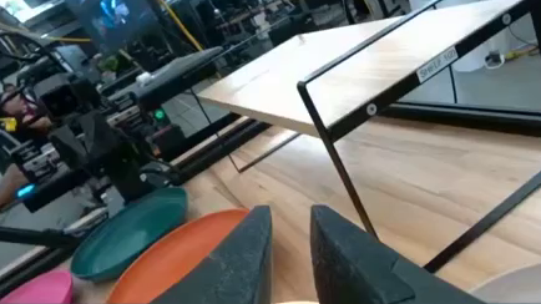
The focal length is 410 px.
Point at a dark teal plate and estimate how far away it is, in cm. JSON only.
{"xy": [152, 216], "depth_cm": 65.3}
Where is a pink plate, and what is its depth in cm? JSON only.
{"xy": [47, 290], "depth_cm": 59.8}
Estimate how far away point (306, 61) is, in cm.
45.0
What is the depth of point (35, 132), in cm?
57.0
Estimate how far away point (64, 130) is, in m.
0.53
